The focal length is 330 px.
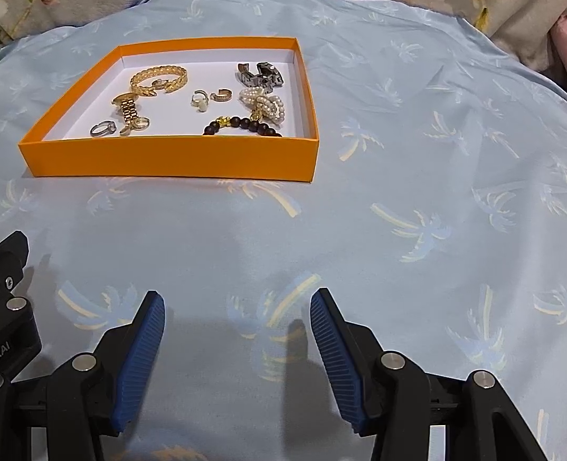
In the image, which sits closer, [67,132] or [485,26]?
[67,132]

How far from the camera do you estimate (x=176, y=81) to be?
0.28m

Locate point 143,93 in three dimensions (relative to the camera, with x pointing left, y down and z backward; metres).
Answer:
(0.131, -0.131, -0.272)

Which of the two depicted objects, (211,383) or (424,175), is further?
(424,175)

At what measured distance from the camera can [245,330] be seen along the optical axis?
0.446 ft

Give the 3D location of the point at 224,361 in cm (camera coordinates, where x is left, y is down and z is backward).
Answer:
(2.3, 5.4, -12.6)

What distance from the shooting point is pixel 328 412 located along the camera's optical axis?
0.12 metres

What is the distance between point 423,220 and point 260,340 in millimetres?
119

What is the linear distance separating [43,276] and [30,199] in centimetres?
7.5

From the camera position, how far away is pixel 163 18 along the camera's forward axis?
1.236ft

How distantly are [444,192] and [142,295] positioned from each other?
0.20m

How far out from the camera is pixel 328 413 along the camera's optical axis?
11.4 cm

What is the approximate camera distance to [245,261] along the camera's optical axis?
6.28 inches

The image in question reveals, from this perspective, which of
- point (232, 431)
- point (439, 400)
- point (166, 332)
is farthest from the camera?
point (166, 332)

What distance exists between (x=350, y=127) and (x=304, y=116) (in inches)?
1.61

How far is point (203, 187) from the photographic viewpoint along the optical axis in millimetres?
192

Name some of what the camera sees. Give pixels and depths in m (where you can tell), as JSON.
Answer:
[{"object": "orange shallow box", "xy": [167, 165], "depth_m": 0.188}, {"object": "gold watch", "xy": [128, 106], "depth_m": 0.230}, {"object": "pearl bracelet", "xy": [266, 103]}, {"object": "gold chain bracelet", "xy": [159, 77]}, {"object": "dark metal band", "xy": [261, 73]}, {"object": "dark bead bracelet", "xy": [244, 124]}]

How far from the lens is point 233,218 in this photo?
0.18 meters
